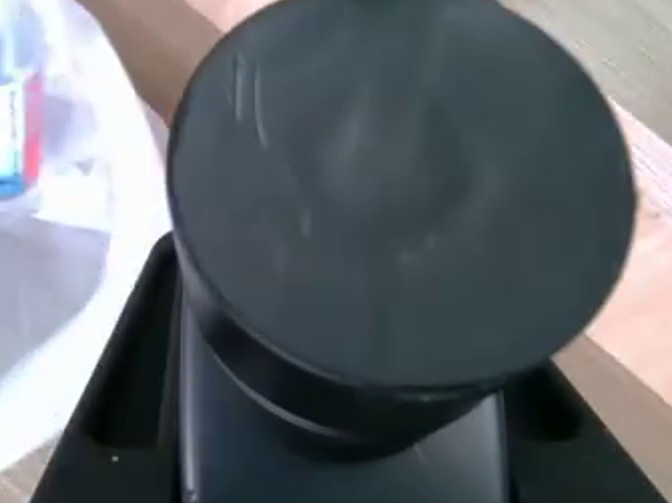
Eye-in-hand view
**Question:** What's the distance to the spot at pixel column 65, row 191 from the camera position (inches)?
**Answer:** Roughly 16.9 inches.

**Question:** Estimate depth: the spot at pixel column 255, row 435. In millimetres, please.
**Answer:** Roughly 69 millimetres from the viewpoint.

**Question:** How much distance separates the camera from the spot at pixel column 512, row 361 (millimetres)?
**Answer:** Close to 49 millimetres.

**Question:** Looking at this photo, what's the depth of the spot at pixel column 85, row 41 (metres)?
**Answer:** I'd say 0.403 metres.

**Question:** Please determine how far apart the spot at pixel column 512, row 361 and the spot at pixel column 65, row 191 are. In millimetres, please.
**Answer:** My estimate is 431 millimetres.

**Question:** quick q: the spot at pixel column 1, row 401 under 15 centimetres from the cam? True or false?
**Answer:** False.

